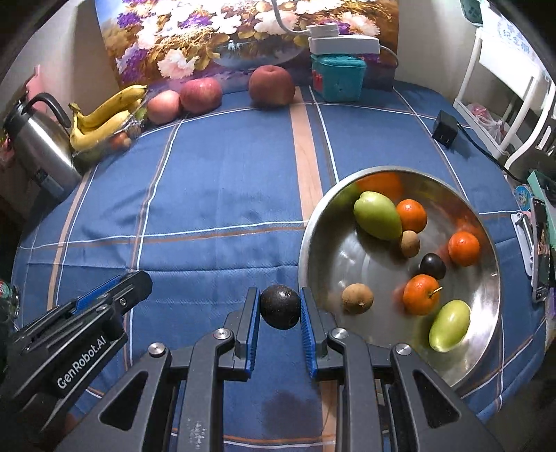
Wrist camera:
Q: Looking at this photo, is point 331,59 or point 412,110 farther from where the picture was taken? Tell me briefly.
A: Point 412,110, by depth.
Q: Which is closer to where the photo was taken from, point 406,303 or the metal bowl @ 348,257? Tell me briefly.
A: Point 406,303.
Q: Estimate the real-world distance between the metal bowl @ 348,257 and point 371,208. Tell me briefly.
A: Straight line: 51mm.
Q: between point 97,245 and point 198,290 which is further from camera
Answer in a sentence.
A: Point 97,245 sits farther back.
